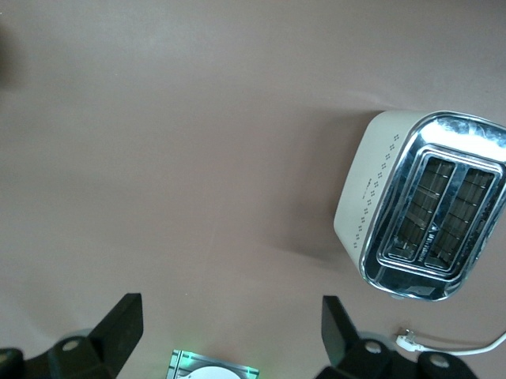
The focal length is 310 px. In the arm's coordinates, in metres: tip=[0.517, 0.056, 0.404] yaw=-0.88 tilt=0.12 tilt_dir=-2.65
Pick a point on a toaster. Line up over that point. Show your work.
Toaster: at (421, 207)
Where the gripper would land: (252, 171)
Offset right in the image ≈ 0.232 m
Offset up in the image ≈ -0.026 m
Image right, in the arm's axes = (cos(yaw), sin(yaw)) = (cos(-0.88), sin(-0.88)) = (0.637, -0.771)
Image up, in the arm's axes = (-sin(yaw), cos(yaw)) = (0.771, 0.637)
Move = offset right × image right + offset up × image up = 0.232 × (0.637, -0.771) + (-0.026) × (0.771, 0.637) = (0.128, -0.195) m
New position = tip + move = (0.517, 0.056) + (0.128, -0.195) = (0.645, -0.139) m
Length of the move = √(0.128² + (-0.195)²) = 0.233 m
Lined up already (within 0.02 m)? 0.233 ≥ 0.02, so no
